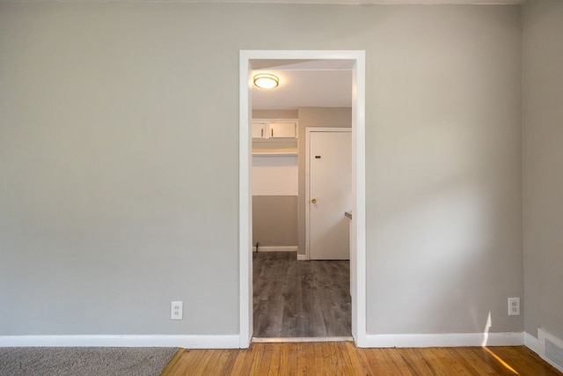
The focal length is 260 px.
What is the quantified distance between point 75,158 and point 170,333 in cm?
142

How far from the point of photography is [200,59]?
6.13ft

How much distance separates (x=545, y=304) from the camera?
173cm

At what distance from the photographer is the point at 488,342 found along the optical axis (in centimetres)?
187

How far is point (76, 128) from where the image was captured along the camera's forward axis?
6.11ft

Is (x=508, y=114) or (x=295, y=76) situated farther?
(x=295, y=76)

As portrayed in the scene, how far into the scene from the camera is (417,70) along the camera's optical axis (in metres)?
1.87

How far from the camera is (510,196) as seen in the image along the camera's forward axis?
1.87m

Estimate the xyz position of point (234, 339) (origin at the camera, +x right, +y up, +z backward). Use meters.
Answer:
(-0.34, -1.08, -1.87)

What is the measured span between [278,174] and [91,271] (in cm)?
327

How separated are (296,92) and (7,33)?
2.72 m

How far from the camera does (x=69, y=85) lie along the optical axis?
186cm

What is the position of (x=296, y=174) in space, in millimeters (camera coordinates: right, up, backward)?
(280, 240, -4770)

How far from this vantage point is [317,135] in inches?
164

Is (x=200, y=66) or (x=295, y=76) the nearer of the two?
(x=200, y=66)

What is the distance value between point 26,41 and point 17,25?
128 mm

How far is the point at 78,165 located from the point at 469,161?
2.79 metres

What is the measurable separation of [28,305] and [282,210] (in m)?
3.47

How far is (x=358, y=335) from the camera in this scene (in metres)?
1.88

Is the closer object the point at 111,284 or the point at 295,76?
the point at 111,284

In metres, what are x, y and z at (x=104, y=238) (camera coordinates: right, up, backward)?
(-1.27, -0.36, -1.88)
